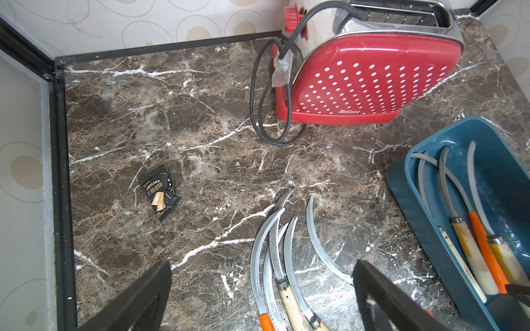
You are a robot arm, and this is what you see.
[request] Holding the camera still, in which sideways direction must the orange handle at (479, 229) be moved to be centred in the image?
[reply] Left
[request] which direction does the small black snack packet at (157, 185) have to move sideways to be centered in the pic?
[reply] Right
